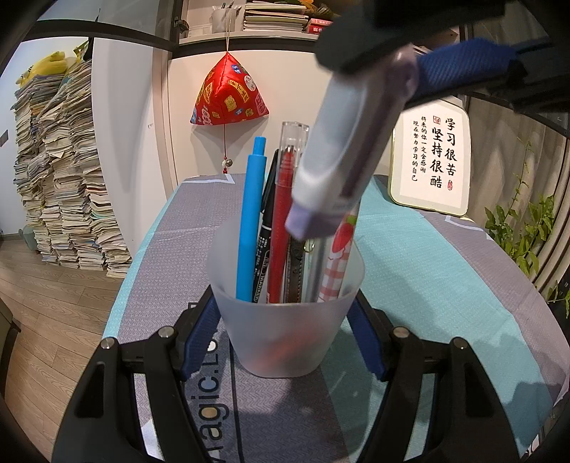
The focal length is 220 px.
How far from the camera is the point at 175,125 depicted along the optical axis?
518mm

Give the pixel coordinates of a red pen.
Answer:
(285, 213)

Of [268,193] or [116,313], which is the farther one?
[116,313]

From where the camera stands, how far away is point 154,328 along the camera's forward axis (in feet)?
0.473

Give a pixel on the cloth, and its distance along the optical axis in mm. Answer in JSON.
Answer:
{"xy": [427, 256], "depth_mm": 242}

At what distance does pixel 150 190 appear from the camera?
1.835 ft

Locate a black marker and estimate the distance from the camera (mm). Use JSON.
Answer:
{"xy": [263, 245], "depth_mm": 115}

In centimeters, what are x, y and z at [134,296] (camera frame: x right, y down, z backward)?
(-14.6, 6.1, -16.7)

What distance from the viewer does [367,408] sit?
0.105m

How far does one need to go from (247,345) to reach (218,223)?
202mm

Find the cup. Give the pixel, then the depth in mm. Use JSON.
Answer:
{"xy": [285, 313], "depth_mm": 80}

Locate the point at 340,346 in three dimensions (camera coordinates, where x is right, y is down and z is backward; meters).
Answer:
(0.042, 0.088, -0.149)

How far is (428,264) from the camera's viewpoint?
230 mm

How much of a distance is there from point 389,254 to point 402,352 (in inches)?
7.98

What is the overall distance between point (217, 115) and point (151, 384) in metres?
0.517

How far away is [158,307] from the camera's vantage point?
16.3 centimetres

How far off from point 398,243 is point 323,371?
19.9 centimetres

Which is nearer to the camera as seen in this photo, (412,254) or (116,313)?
(116,313)

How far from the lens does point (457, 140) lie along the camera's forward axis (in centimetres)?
31.1

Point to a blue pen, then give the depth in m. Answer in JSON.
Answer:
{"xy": [251, 227], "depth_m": 0.111}

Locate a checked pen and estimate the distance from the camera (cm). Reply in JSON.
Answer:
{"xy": [336, 263], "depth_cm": 10.0}

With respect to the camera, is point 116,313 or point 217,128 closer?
point 116,313

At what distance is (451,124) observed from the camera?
12.10 inches
